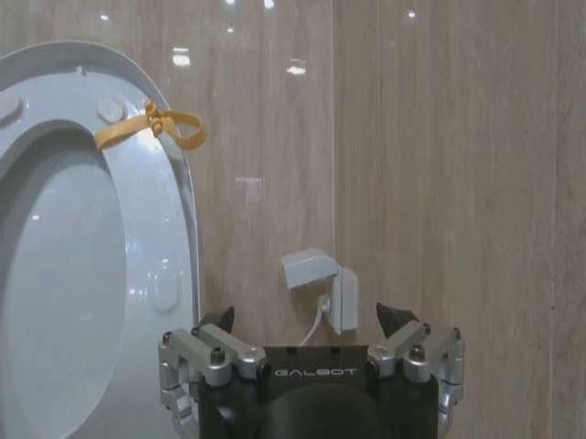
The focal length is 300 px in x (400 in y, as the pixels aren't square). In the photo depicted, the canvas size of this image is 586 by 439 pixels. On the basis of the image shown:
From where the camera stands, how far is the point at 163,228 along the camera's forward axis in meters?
0.37

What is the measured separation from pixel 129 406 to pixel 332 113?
622 millimetres

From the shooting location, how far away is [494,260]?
28.7 cm

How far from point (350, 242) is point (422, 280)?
0.925 ft

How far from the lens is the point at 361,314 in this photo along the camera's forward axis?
2.025 ft

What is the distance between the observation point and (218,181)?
69.3 cm

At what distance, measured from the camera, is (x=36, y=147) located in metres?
0.40

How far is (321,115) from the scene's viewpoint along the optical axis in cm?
74.2

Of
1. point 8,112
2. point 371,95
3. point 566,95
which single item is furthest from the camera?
point 371,95

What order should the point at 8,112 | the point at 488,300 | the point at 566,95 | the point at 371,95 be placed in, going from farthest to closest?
1. the point at 371,95
2. the point at 8,112
3. the point at 488,300
4. the point at 566,95

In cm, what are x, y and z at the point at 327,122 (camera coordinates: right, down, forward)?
(8.0, -19.5, 74.3)

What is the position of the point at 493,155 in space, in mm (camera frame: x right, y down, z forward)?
(195, -52, 290)

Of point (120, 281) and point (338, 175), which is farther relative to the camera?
point (338, 175)

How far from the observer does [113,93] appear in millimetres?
412

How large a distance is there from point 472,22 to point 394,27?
0.625 feet

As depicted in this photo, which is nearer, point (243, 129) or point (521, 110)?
point (521, 110)

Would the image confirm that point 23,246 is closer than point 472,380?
No

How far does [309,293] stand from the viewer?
71.6 cm

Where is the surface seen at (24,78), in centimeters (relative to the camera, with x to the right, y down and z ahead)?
(-38.4, -15.6, 41.5)

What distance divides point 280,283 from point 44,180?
46.1 cm

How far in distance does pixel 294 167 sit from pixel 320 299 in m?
0.24

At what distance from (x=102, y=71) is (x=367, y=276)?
0.52m

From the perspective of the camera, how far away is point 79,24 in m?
0.65
